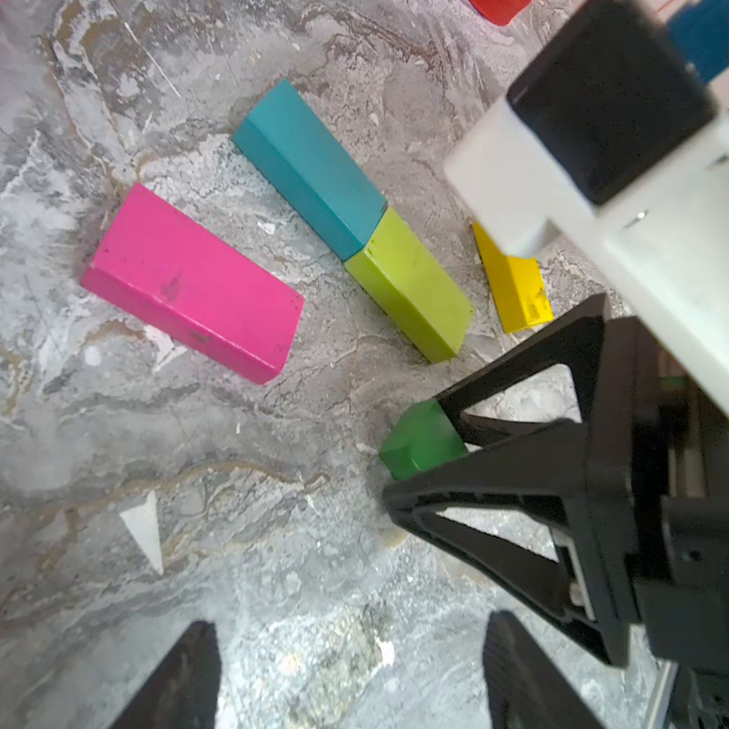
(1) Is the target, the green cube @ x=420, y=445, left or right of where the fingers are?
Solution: Right, no doubt.
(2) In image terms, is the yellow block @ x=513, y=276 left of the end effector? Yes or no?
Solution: No.
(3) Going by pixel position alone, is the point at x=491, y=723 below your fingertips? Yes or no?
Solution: Yes.
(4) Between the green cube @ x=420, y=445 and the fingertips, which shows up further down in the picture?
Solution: The fingertips are further down in the picture.
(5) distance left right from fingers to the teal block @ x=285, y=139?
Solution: Maybe 2.4 cm left.
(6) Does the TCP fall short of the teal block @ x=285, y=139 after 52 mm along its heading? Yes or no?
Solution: Yes.
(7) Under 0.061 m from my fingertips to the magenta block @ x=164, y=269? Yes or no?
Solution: No.
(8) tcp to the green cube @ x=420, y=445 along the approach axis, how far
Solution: Close to 8.2 cm.
